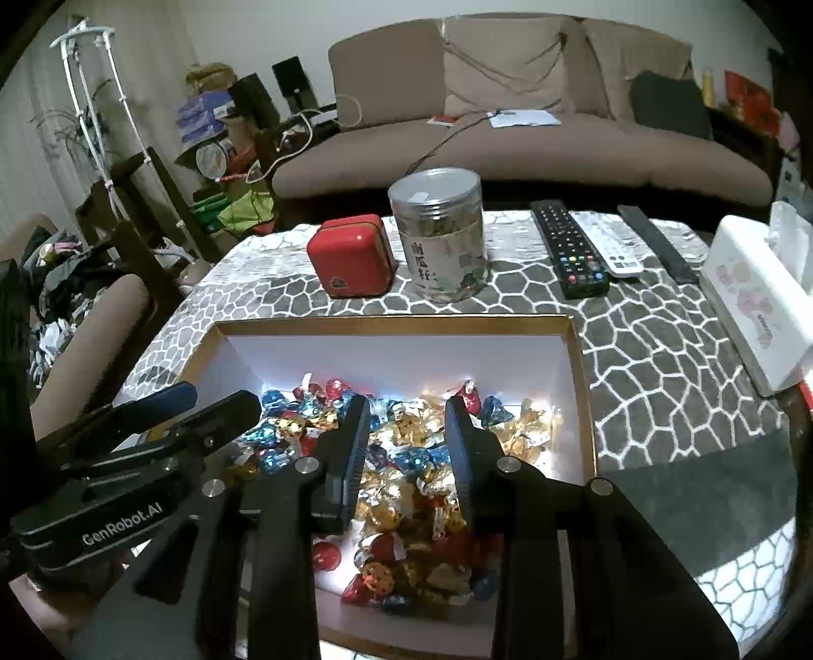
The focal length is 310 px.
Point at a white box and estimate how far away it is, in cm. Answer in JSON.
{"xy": [518, 356], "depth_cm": 17.5}
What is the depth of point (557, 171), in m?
0.68
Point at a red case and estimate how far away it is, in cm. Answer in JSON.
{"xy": [351, 253], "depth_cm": 30.0}
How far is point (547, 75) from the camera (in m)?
0.82
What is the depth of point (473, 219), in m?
0.26
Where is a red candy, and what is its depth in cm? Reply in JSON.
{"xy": [325, 555], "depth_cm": 16.4}
